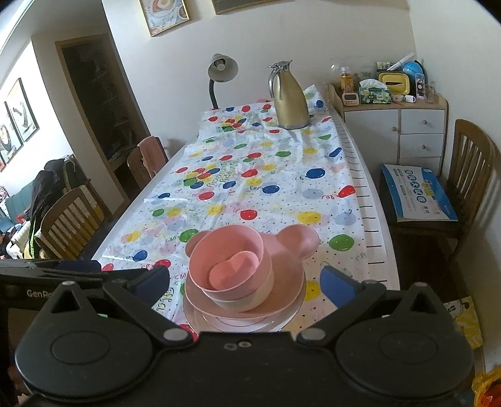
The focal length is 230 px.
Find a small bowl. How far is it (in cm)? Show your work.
Location: (256, 298)
Endpoints: (222, 308), (273, 284)
Apparent size = √((273 - 222)² + (308 - 284)²) = 56 px
Real size ≈ 7.9 cm
Distance = focal length × real size / apparent size = 230 × 7.9 / 56 = 32.4 cm
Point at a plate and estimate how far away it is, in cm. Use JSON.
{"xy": [287, 269], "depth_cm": 35.3}
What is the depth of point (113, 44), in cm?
205.1
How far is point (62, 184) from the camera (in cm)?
163.4
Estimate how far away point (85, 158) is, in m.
1.937
